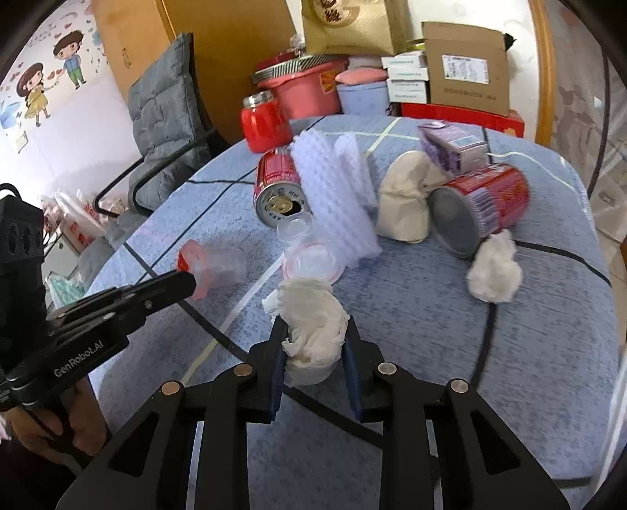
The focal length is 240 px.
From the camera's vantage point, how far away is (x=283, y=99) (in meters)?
0.666

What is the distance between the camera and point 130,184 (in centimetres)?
58.0

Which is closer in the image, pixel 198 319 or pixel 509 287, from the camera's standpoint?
pixel 509 287

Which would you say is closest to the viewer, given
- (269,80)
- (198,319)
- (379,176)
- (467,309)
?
(467,309)

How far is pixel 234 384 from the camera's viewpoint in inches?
2.73

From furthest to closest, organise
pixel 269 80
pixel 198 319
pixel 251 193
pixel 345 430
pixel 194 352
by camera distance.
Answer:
1. pixel 269 80
2. pixel 251 193
3. pixel 198 319
4. pixel 194 352
5. pixel 345 430

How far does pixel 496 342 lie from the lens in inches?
4.05

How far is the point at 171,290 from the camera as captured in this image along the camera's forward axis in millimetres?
136

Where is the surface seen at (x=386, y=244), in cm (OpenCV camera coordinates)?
(5.6, -1.5, 17.4)

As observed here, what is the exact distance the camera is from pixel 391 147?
0.277m

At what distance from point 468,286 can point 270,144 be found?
1.181 ft

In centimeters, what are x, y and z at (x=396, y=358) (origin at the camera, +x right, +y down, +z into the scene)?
(4.6, 5.1, 11.8)

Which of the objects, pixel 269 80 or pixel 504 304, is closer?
pixel 504 304

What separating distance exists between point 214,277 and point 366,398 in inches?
5.10

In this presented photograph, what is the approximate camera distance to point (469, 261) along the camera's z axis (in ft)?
0.470

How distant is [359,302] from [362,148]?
0.231m

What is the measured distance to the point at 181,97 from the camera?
387 mm

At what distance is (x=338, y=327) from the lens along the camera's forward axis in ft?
0.338

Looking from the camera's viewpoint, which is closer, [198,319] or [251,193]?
[198,319]

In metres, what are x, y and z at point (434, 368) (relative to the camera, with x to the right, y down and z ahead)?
(0.065, 0.056, 0.108)

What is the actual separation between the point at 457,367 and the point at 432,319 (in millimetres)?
33

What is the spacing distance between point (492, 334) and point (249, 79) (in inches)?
36.25

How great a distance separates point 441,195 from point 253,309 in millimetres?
148
